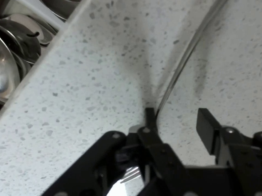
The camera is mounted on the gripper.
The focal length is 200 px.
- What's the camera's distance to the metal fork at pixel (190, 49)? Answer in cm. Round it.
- Approximately 14 centimetres.
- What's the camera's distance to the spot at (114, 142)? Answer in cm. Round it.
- Approximately 11 centimetres.
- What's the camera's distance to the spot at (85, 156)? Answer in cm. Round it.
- Approximately 10 centimetres.
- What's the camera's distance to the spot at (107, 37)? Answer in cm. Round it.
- Approximately 13 centimetres.
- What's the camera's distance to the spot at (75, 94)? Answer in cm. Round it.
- Approximately 14 centimetres.
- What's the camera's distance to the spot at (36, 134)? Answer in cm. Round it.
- Approximately 16 centimetres.
